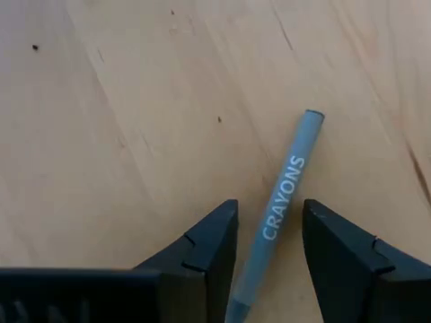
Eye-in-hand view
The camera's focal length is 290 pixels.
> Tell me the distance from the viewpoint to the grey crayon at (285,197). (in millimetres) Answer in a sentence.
In this image, the depth of the grey crayon at (285,197) is roughly 96 mm.
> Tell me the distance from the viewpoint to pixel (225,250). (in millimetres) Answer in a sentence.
In this image, the depth of pixel (225,250) is roughly 78 mm.
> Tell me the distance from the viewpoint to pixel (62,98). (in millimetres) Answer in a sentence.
In this image, the depth of pixel (62,98) is roughly 101 mm.
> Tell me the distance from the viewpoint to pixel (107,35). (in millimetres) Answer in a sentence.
In this image, the depth of pixel (107,35) is roughly 101 mm.
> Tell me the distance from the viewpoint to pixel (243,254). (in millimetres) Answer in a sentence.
In this image, the depth of pixel (243,254) is roughly 98 mm.
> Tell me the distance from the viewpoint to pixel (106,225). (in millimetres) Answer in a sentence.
In this image, the depth of pixel (106,225) is roughly 98 mm.
